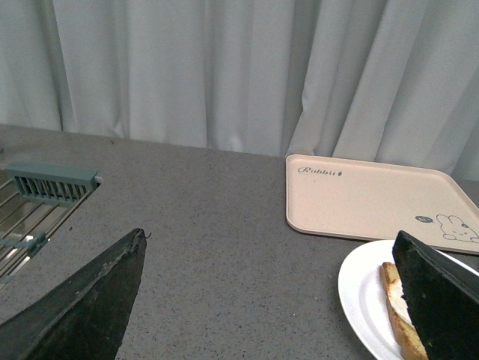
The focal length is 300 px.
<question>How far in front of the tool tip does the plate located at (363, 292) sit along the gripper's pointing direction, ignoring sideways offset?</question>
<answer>19.1 cm.</answer>
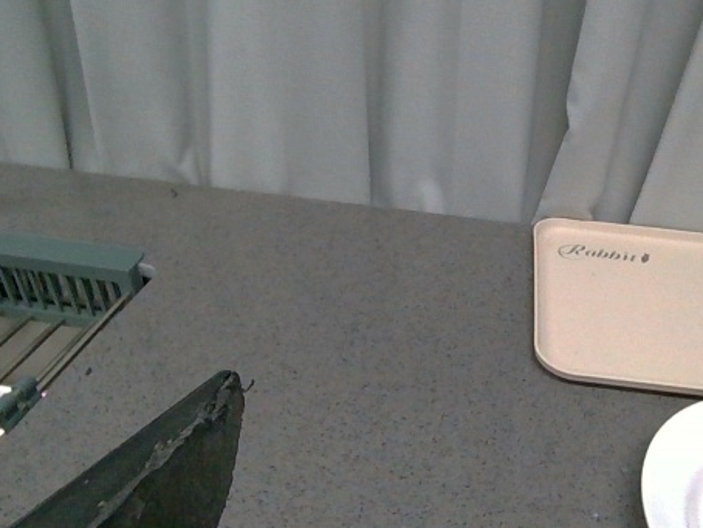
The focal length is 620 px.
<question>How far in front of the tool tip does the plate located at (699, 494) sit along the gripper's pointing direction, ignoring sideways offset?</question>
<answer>19.9 cm.</answer>
